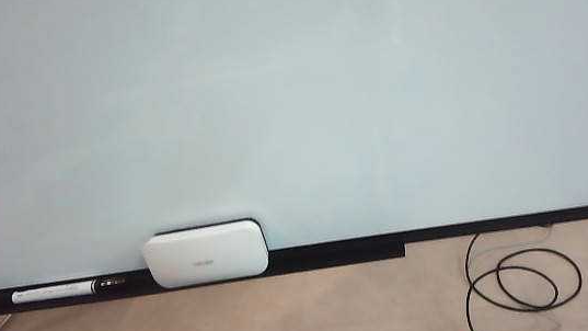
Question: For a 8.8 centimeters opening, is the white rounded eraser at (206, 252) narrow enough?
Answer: yep

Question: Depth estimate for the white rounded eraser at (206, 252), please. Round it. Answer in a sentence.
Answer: Its depth is about 52 centimeters.

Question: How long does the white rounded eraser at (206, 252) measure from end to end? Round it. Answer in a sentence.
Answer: I make the white rounded eraser at (206, 252) about 14 centimeters.

